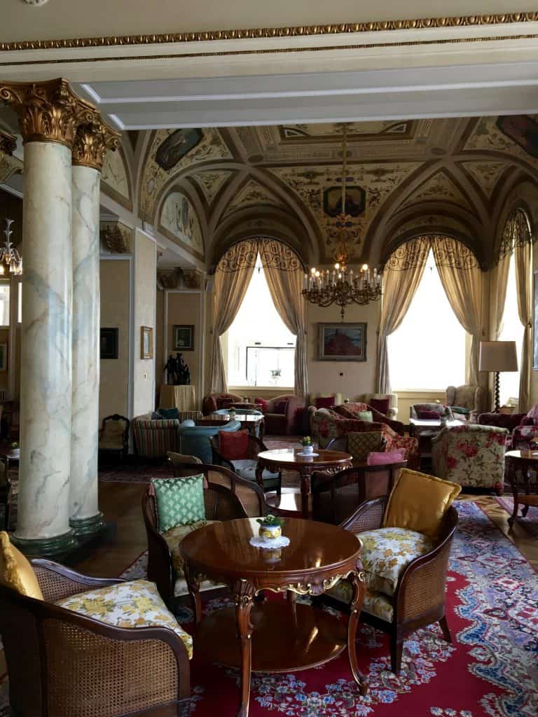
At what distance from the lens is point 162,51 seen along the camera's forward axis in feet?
14.9

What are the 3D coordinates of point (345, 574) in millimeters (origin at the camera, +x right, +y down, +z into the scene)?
(366, 1042, 2814)

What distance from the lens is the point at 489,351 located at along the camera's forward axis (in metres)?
9.98

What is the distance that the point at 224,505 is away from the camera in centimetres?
422

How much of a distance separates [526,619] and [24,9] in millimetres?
5707

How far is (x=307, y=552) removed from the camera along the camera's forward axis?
2.93m

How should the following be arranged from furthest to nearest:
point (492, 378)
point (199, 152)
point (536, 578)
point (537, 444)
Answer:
point (492, 378), point (199, 152), point (537, 444), point (536, 578)

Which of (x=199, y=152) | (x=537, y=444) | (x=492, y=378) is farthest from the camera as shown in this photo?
(x=492, y=378)

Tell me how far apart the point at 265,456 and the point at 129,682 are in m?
3.77

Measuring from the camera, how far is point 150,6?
4.44 metres

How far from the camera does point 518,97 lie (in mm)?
4949

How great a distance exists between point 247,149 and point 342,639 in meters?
9.31

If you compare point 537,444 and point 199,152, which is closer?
point 537,444

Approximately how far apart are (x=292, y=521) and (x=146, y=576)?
1402mm

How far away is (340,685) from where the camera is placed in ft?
9.71

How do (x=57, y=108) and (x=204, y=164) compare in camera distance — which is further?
(x=204, y=164)

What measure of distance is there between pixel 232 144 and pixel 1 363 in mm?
7737

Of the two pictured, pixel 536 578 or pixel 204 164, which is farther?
pixel 204 164

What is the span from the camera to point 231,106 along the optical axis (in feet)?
17.1

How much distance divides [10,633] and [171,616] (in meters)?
0.69

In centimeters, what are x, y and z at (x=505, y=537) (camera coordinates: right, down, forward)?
(228, 173, 563)

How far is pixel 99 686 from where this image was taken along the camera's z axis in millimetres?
2309

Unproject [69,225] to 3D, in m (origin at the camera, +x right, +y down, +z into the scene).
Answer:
(-1.62, -1.08, 4.75)
